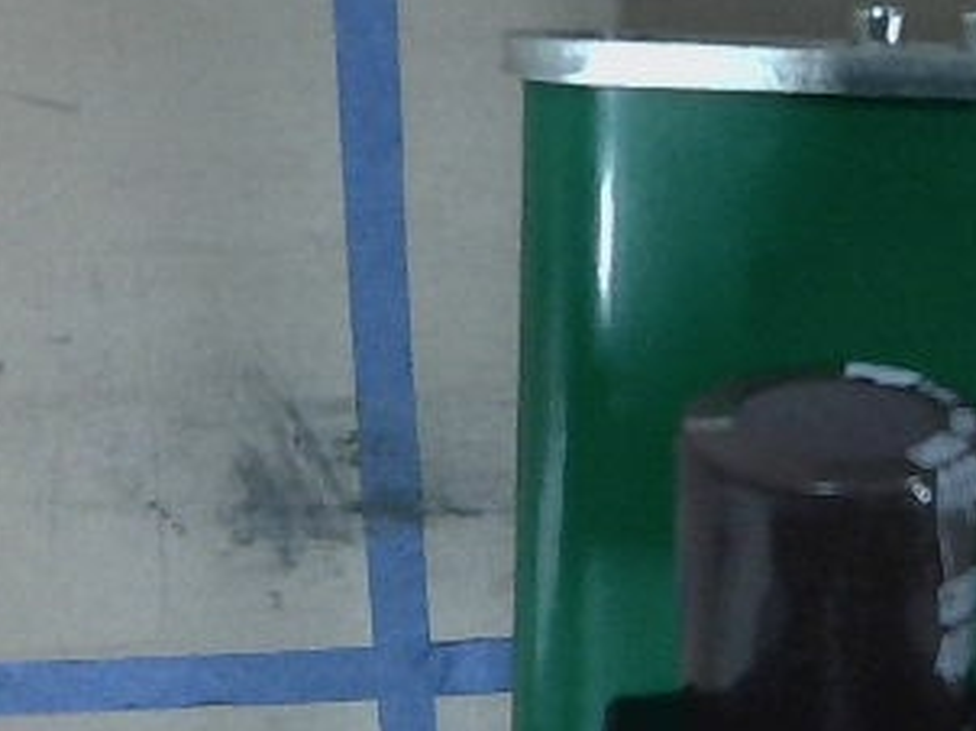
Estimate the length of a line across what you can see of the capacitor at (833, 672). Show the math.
True size ~ 2.6 cm
Opposite edges: (686, 672), (971, 672)
Size in pixels = 971 - 686 = 285 px
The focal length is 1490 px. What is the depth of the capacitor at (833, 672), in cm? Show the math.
Distance = focal length * true size / size in pixels = 1490 * 2.6 / 285 = 13.6 cm
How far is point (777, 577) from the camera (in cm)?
13.0
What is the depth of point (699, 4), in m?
0.251
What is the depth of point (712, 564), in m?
0.134
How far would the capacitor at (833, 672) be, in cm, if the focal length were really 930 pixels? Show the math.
Distance = focal length * true size / size in pixels = 930 * 2.6 / 285 = 8.5 cm
